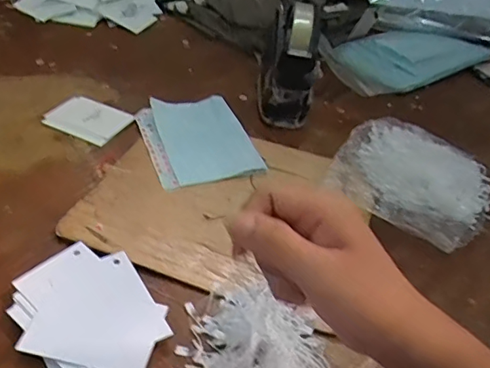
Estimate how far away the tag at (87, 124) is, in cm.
64.6
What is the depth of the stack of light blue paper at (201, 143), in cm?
62.8
